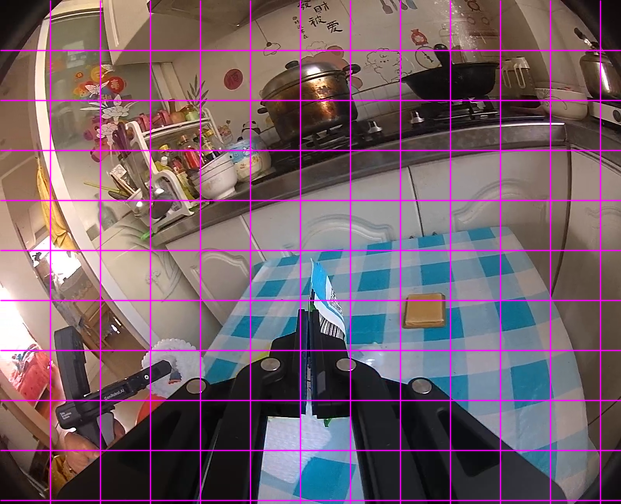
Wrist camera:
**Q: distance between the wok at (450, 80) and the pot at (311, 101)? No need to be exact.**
36 cm

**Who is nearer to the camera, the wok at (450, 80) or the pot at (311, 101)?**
the wok

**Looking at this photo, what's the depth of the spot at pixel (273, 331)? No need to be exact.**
40 cm

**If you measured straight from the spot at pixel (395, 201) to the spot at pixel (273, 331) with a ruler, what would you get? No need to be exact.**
35 cm

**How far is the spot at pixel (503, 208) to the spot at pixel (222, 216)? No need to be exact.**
67 cm

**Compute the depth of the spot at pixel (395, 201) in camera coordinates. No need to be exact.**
46 cm

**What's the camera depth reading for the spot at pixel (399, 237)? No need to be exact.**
51 cm

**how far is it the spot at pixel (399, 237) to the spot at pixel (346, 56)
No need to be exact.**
76 cm

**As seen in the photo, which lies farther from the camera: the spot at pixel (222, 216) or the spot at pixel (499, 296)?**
the spot at pixel (222, 216)

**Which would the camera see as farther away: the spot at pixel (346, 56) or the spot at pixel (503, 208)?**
the spot at pixel (346, 56)

